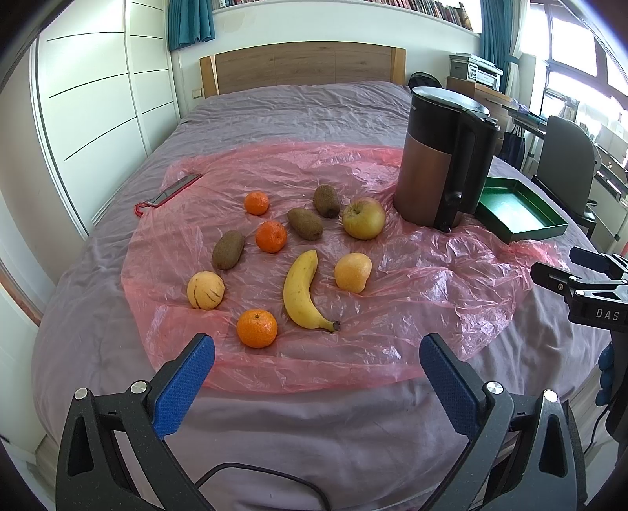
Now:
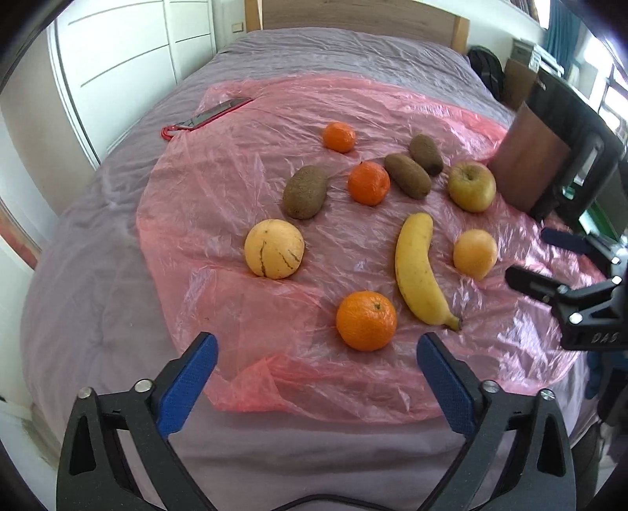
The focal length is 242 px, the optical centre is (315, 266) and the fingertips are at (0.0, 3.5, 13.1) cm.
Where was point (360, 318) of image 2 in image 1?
[245, 324]
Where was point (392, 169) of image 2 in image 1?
[292, 221]
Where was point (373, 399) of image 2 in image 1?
[259, 378]
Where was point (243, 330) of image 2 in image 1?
[185, 340]
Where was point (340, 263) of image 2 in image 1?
[245, 295]
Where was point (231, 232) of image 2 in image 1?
[181, 283]
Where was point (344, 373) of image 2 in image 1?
[240, 361]
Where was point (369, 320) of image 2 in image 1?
[250, 325]
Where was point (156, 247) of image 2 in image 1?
[135, 296]
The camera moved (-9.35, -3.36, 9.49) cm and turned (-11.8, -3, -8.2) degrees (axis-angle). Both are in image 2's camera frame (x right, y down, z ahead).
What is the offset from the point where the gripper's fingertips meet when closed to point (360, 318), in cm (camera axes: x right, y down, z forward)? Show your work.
In image 1: (245, 324)
Lens distortion: small
Without the rotation = (245, 324) rotated by (11.8, 3, 8.2) degrees = (256, 264)
Disparity in x = 256 − 360 = -104 px
Pixels from centre = 256 − 315 = -59 px
Depth = (focal length × move right − pixels from centre × move ahead) / disparity = (242 × (-9.35) − (-59) × 9.49) / (-104) = (-2262.7 − (-559.91)) / (-104) = -1702.79 / (-104) = 16.4 cm
Right of the camera = (x − centre x) × depth / focal length = (360 − 315) × 16.4 / 242 = 3.0 cm
Down from the camera = (y − centre y) × depth / focal length = (318 − 266) × 16.4 / 242 = 3.5 cm
From the fingertips = (right, down, depth) − fingertips = (3.0, 3.5, 16.4) − (0.0, 3.5, 13.1) = (3.0, 0.0, 3.3) cm
Would the fingertips close on that exact spot? no
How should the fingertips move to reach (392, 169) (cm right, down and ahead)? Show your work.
In image 1: (292, 221)
Lens distortion: too large to triangulate
Depth by eye ≈ 26.0 cm
Right of the camera ≈ 9.2 cm
Down from the camera ≈ -11.5 cm
From the fingertips = (right, down, depth) − fingertips = (9.2, -11.5, 26.0) − (0.0, 3.5, 13.1) = (9.2, -15.0, 12.9) cm
Would the fingertips close on that exact spot? no
